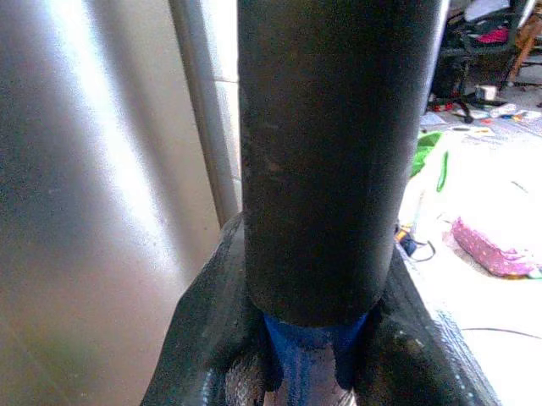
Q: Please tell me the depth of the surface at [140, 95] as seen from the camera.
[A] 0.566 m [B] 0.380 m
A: [A] 0.566 m
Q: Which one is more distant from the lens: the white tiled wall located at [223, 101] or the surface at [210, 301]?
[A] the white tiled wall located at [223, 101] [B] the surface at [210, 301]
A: [A] the white tiled wall located at [223, 101]
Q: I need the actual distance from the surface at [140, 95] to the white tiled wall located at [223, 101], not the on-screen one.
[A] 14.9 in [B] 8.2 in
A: [B] 8.2 in
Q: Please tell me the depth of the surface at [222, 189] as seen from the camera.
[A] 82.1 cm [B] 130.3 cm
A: [A] 82.1 cm
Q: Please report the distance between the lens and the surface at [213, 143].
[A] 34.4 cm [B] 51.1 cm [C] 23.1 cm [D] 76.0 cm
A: [D] 76.0 cm
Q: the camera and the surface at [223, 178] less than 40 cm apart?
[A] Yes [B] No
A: [B] No
